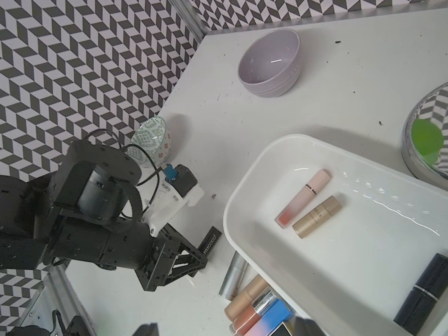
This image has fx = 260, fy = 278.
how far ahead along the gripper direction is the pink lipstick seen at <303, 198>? Something like 0.24 m.
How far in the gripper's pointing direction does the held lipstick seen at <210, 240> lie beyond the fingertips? Approximately 0.27 m.
